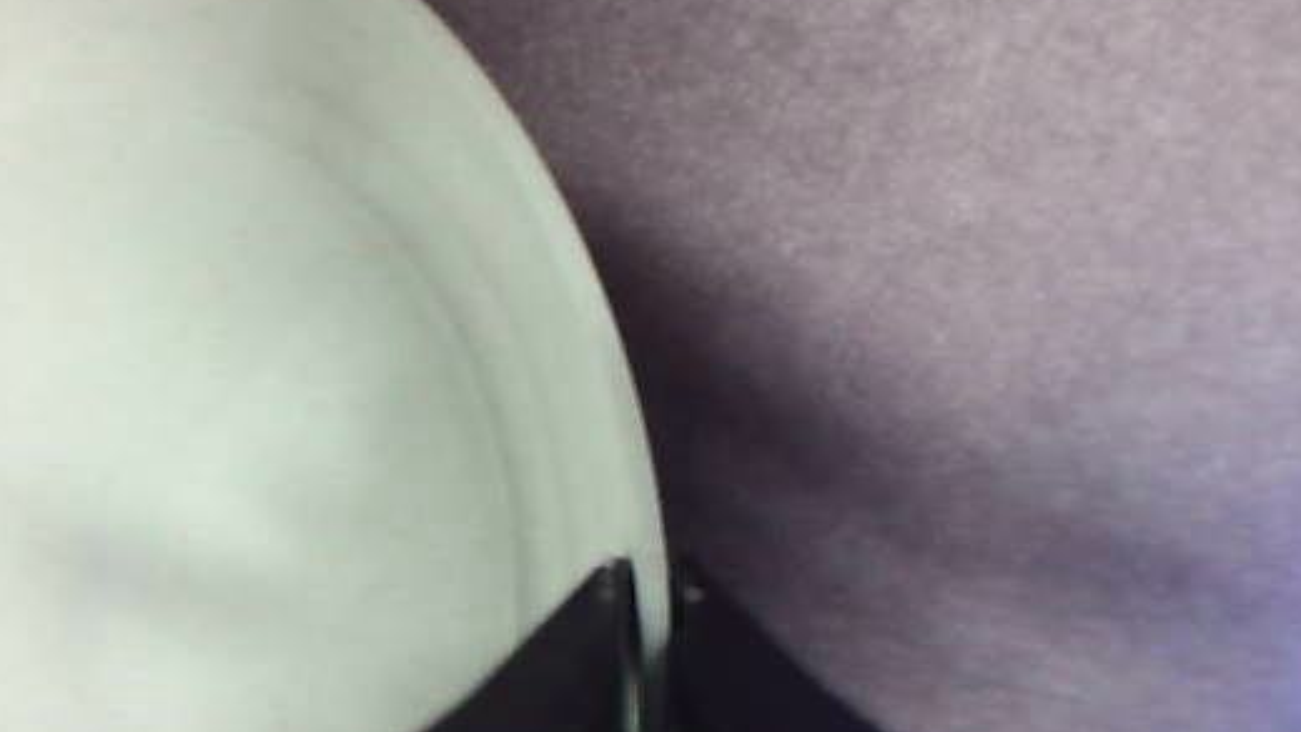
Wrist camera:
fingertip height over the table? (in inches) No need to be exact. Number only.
2
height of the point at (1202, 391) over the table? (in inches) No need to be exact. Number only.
0
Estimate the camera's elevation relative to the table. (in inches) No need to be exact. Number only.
7
